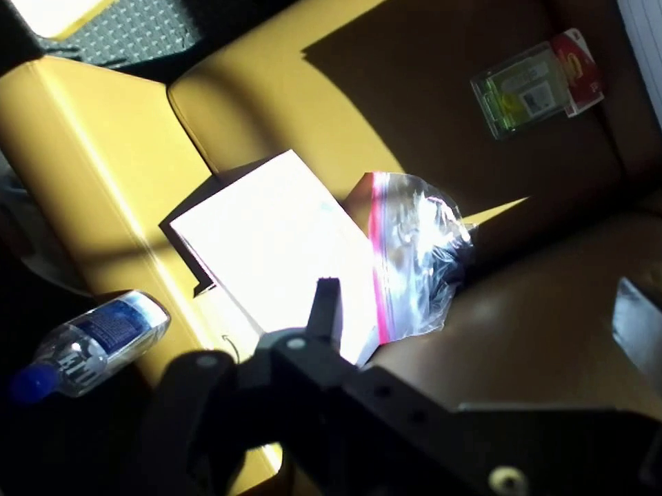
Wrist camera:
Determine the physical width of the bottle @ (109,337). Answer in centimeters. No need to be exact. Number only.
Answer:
7
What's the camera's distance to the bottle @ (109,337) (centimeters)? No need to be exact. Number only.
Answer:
49
